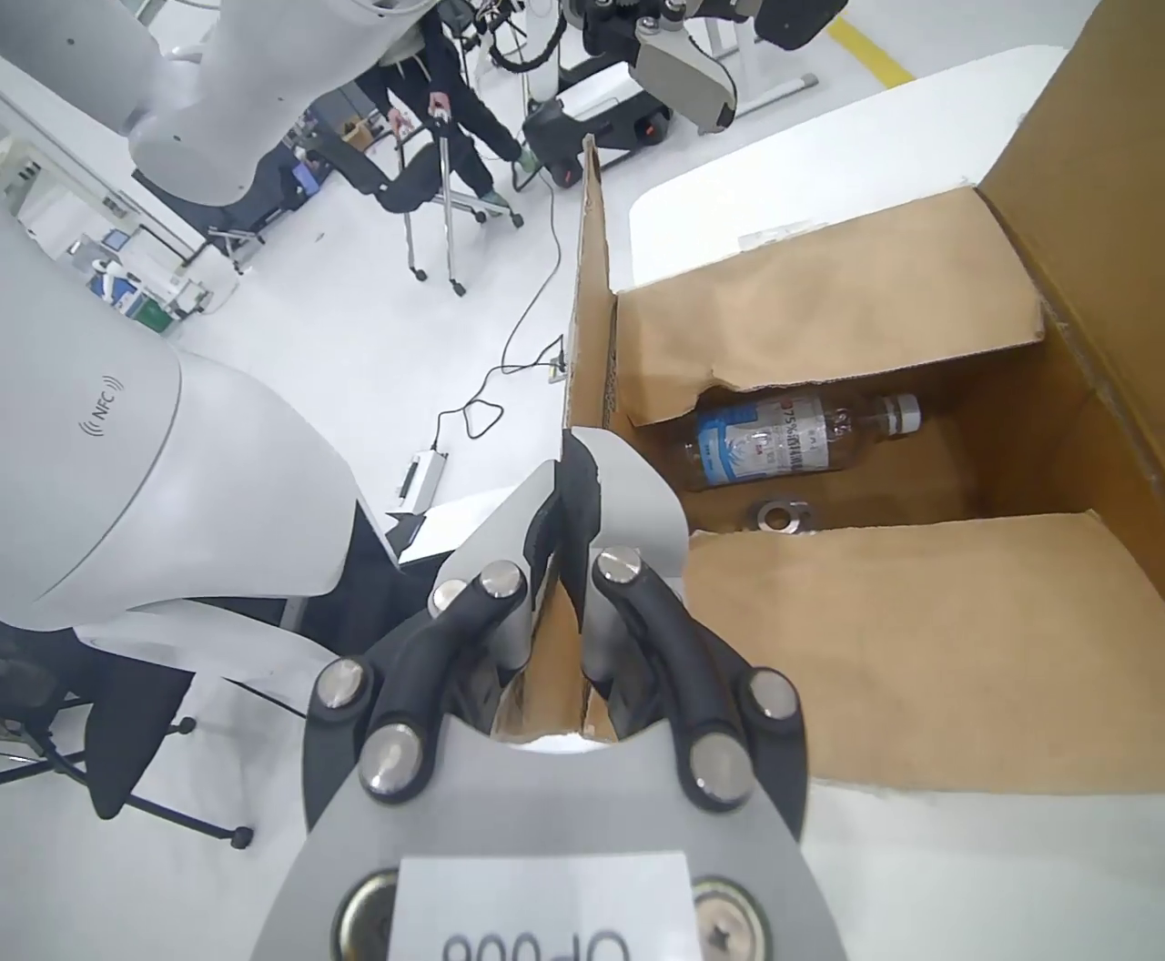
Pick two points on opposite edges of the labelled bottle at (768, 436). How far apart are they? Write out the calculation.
Real size ~ 17.7 cm
Endpoints: (676, 450), (920, 414)
Size in pixels = sqrt((920 - 676)**2 + (450 - 414)**2) = 247 px
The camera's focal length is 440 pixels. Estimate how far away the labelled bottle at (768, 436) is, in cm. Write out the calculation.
Distance = focal length * real size / size in pixels = 440 * 17.7 / 247 = 31.5 cm
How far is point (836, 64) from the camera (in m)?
1.668
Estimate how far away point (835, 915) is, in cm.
23.3
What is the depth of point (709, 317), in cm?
28.7
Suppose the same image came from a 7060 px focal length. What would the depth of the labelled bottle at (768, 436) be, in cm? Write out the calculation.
Distance = focal length * real size / size in pixels = 7060 * 17.7 / 247 = 505.9 cm
